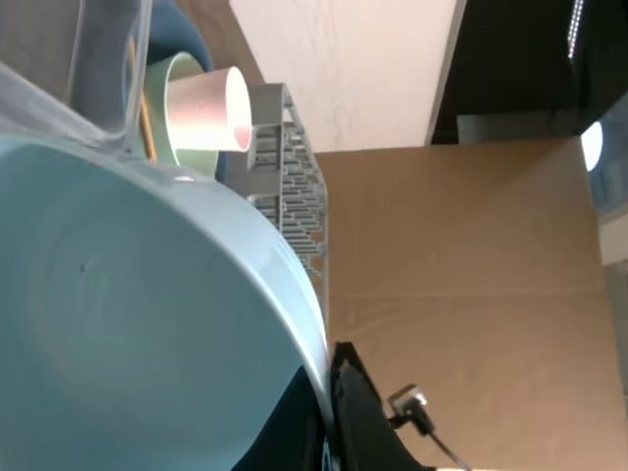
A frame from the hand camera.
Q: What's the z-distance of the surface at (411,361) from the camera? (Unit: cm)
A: 103.5cm.
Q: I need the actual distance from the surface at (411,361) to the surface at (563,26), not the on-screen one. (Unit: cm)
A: 79.1cm.
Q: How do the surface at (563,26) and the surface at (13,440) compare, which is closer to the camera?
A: The surface at (13,440).
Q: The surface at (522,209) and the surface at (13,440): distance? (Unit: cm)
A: 114.7cm.
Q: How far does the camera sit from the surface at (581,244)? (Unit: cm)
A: 103.7cm.
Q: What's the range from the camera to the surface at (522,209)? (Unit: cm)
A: 107.5cm.
